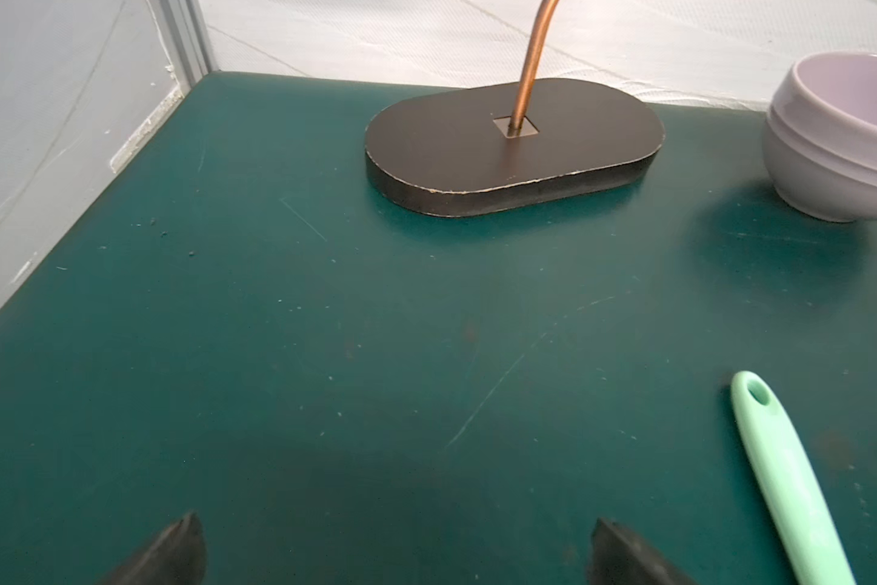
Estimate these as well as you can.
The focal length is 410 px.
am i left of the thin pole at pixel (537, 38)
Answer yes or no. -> Yes
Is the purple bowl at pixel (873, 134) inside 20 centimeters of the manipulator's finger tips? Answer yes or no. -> No
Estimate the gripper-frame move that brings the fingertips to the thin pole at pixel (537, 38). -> Right: 8.5 centimeters, then up: 11.6 centimeters, then forward: 22.5 centimeters
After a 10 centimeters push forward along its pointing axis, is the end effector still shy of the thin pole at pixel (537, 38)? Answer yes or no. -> Yes
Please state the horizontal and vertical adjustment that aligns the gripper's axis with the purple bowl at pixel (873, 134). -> Right: 24.1 centimeters, then up: 7.2 centimeters
